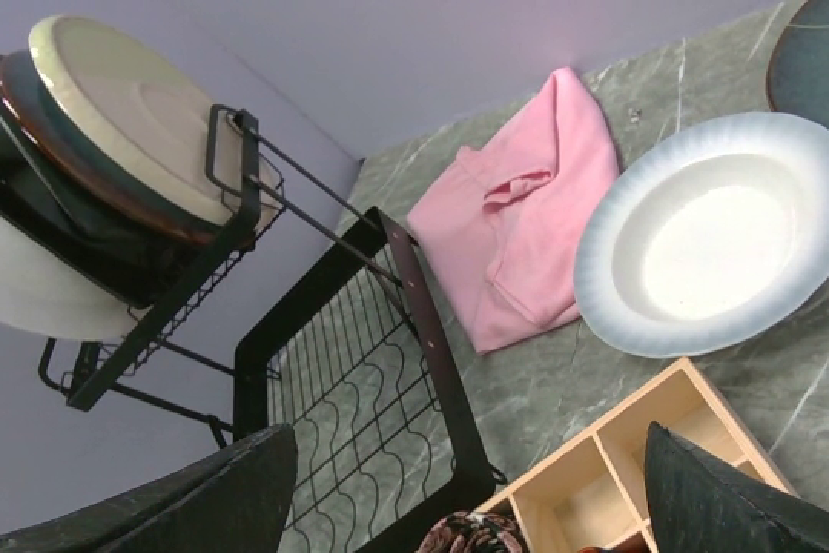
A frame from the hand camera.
1. In the picture, is the wooden tray at <584, 498> further left or further right than the white plate at <729, 221>?
left
2. The white plate at <729, 221> is the goal: which vertical direction on screen gets the wooden tray at <584, 498> there?
up
3. Would the fingertips undershoot the wooden tray at <584, 498> if the gripper advanced 30 cm? (Y/N)
N
